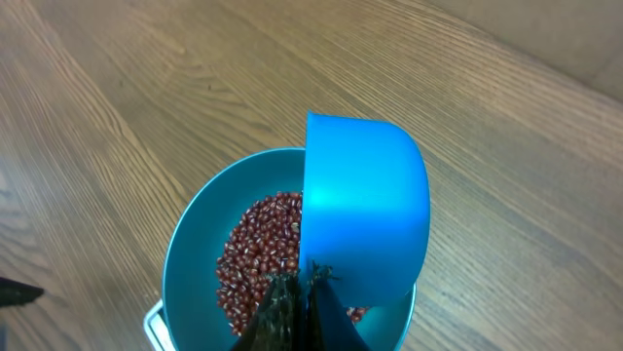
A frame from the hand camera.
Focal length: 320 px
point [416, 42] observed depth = 0.37 meters
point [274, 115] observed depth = 0.37 meters
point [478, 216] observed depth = 0.29 meters
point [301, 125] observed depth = 0.36 meters
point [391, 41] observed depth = 0.38 meters
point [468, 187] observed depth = 0.30 meters
